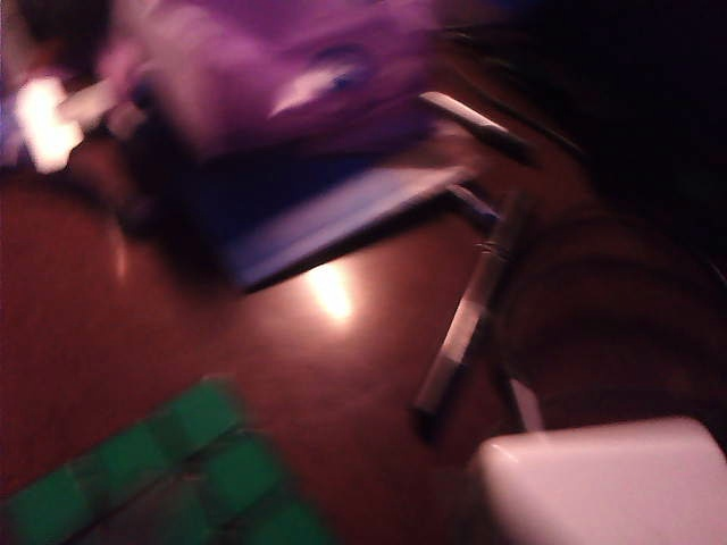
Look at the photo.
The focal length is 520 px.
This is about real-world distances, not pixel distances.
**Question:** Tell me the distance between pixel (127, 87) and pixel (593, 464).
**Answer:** Somewhere around 28.7 centimeters.

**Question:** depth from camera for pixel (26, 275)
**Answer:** I'd estimate 22.8 centimeters.

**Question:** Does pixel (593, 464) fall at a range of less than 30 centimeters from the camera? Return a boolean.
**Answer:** true

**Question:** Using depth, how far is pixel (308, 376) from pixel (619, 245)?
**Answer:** About 17.5 centimeters.

